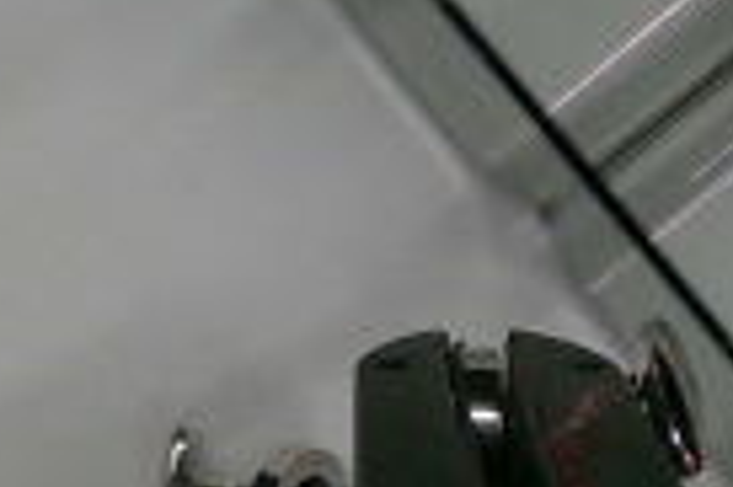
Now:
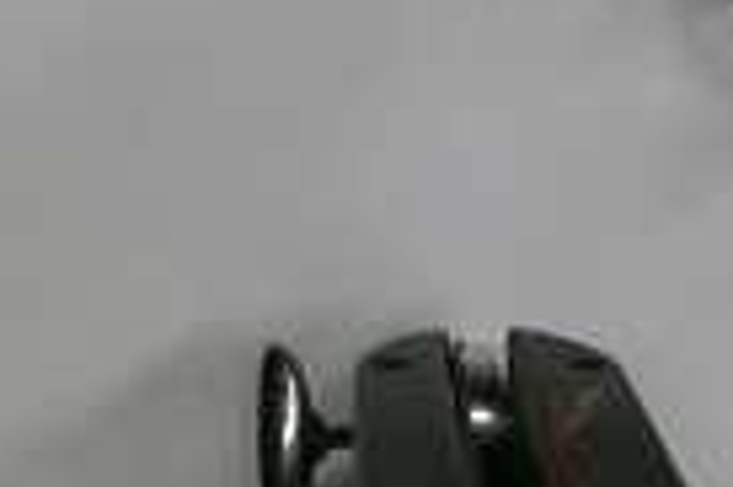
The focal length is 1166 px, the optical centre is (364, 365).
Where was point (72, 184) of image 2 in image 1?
[85, 329]
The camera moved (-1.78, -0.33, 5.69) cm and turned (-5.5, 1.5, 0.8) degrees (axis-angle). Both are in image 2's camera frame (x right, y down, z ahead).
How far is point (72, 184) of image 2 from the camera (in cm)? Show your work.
Same point in image 1: (85, 329)
Lens distortion: small
Corrected for the turn = (85, 329) rotated by (5.5, -1.5, -0.8) degrees = (49, 220)
Shift in y = 220 - 184 = 36 px
Pixels from centre = 220 - 365 = -145 px
Depth = (focal length × move down - pixels from centre × move ahead) / shift = (1166 × (-0.33) - (-145) × 5.69) / 36 = (-384.78 - (-825.05)) / 36 = 440.27 / 36 = 12.2 cm
